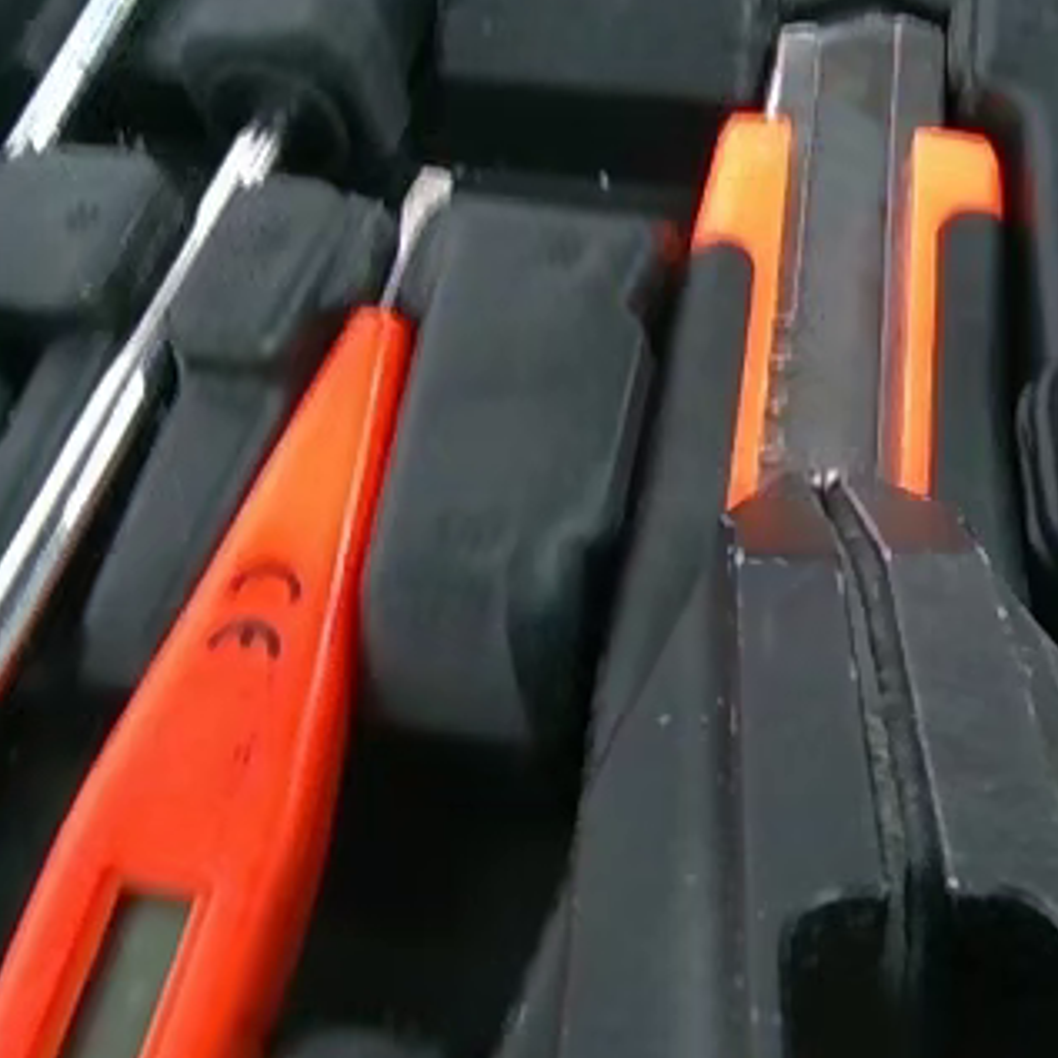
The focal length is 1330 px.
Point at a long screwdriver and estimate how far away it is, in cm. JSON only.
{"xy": [111, 1056], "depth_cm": 8.1}
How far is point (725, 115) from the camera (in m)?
0.136
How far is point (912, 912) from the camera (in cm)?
5.8
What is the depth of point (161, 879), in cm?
8.7
